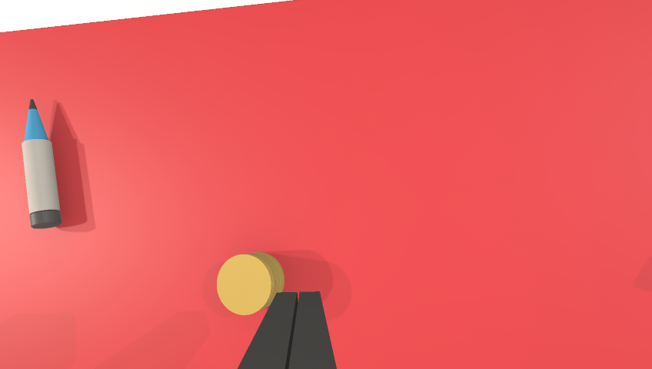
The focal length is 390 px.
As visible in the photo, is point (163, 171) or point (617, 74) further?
point (163, 171)

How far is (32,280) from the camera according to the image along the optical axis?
0.288 metres

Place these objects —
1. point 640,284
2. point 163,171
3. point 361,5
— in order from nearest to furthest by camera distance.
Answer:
point 640,284
point 361,5
point 163,171

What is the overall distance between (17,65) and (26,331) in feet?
0.689

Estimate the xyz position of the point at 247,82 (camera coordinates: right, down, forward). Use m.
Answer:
(-0.053, -0.069, 0.260)

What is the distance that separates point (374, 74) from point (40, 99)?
26.4 cm

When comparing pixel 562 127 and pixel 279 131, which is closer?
pixel 562 127

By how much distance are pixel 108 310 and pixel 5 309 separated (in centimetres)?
9.4

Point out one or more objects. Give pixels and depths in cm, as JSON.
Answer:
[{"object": "cylinder", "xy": [249, 282], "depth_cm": 22.2}, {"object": "marker", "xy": [40, 174], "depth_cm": 27.8}]

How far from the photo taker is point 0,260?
29.8cm

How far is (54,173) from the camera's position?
287 millimetres

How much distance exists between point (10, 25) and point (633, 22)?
1.903 metres

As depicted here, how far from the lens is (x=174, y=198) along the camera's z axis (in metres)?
0.265

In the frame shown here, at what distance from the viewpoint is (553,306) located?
20.0 cm

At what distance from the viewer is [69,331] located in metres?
0.275

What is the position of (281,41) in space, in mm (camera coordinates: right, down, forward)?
(-29, -95, 257)

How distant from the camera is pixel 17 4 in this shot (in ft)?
4.769

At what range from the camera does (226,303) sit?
0.734ft
